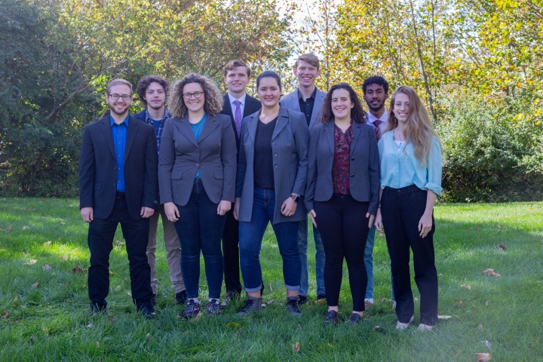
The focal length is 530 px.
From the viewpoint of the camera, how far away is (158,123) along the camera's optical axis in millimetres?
5715

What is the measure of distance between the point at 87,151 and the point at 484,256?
5687 millimetres

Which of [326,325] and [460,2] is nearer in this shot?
[326,325]

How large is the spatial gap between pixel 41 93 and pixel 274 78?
1470 centimetres

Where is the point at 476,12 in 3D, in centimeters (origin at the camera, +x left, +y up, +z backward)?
(-779, 641, -2003)

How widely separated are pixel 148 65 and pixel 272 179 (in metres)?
14.8

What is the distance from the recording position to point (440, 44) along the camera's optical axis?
2398 centimetres

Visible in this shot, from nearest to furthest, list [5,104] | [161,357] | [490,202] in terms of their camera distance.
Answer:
[161,357] → [5,104] → [490,202]

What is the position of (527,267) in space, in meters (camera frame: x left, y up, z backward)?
(-3.36, -1.13, -6.91)

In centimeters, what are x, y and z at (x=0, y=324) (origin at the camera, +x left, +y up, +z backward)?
(247, -131, -479)

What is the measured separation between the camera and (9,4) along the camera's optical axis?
16.0 meters

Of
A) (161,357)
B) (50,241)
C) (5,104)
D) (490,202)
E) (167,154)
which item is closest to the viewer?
(161,357)

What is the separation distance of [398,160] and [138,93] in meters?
2.93

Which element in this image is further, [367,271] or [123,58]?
[123,58]

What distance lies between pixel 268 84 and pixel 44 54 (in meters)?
14.4

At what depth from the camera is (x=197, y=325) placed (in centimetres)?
478

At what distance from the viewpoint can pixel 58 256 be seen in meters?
7.42

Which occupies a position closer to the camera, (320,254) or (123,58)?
(320,254)

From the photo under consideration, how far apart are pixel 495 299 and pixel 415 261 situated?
1.40 metres

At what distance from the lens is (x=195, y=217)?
514 centimetres

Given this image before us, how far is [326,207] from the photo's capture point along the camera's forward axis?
16.1 ft

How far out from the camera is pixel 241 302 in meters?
5.56

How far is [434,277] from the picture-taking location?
4.75 metres
